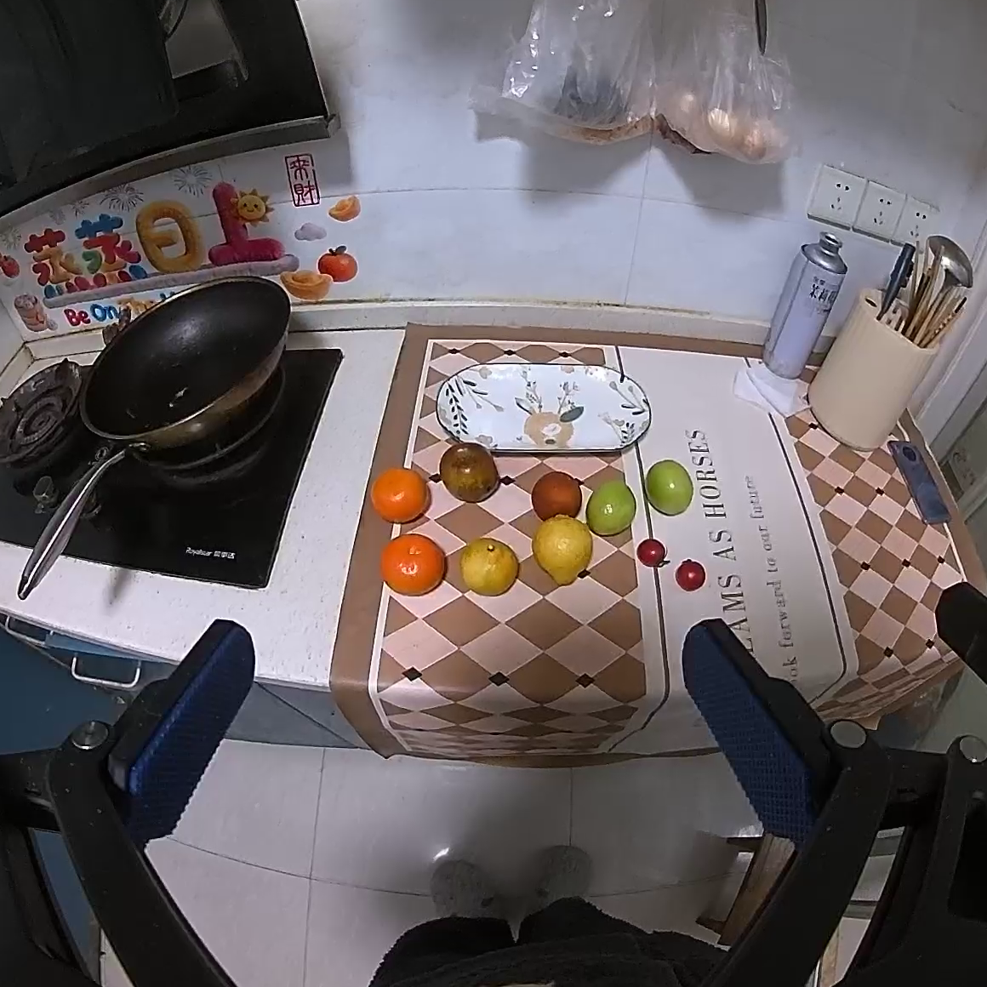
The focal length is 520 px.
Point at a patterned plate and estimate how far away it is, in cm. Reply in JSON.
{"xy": [507, 408], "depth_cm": 67.2}
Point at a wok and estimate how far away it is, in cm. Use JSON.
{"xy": [186, 366], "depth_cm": 66.6}
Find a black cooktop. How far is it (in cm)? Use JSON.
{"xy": [214, 531], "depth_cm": 56.8}
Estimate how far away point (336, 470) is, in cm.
62.7
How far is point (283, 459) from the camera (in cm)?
63.4
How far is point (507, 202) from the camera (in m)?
0.64
